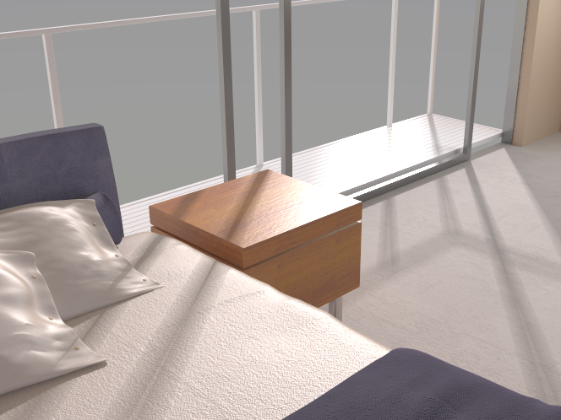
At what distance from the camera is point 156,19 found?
13.4 feet

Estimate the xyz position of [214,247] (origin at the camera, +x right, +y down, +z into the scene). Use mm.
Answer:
(-236, 135, 2711)

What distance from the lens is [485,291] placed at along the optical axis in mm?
3439

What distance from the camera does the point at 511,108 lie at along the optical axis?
548cm

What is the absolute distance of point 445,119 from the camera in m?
5.95

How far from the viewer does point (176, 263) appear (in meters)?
2.47

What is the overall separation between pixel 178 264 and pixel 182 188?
210 centimetres

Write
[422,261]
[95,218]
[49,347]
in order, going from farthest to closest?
[422,261] > [95,218] > [49,347]

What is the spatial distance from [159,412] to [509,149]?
4288 mm

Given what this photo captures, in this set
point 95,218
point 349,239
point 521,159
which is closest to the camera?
point 95,218

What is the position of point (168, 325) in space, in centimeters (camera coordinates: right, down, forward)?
(-31, 32, 211)

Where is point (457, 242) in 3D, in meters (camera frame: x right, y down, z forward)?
(0.95, 0.17, 3.95)

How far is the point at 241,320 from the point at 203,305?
5.6 inches

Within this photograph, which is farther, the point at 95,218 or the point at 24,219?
the point at 95,218

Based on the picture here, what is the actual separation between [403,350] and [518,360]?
44.7 inches

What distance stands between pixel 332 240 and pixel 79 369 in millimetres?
1248

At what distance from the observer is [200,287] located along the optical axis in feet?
7.62

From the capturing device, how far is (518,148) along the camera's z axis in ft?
17.9

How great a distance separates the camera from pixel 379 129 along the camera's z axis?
18.6ft

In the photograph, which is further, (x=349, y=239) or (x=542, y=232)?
(x=542, y=232)

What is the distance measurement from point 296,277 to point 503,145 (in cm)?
325

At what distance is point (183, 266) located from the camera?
2446 millimetres

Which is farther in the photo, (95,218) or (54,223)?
(95,218)
